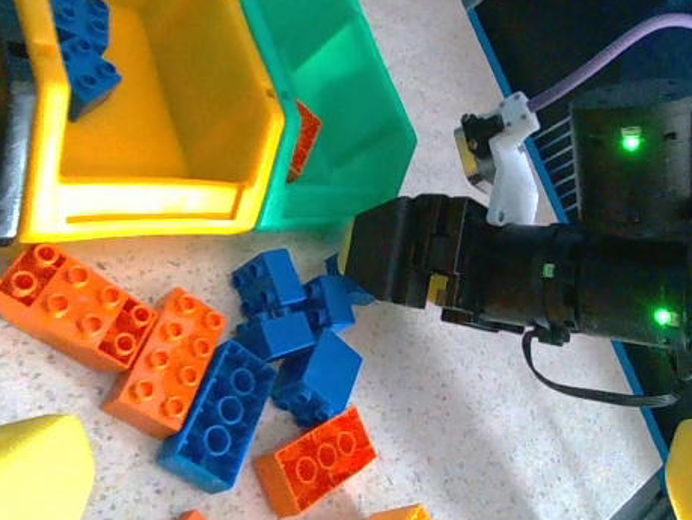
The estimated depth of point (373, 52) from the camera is 40.7 cm.
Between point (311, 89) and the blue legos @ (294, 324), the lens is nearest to the blue legos @ (294, 324).
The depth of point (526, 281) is 30.1 cm.
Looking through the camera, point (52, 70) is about 22.2 cm away.
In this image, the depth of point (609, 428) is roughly 59.4 cm.
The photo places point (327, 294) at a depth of 34.8 cm.
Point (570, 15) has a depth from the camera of 76.5 cm.
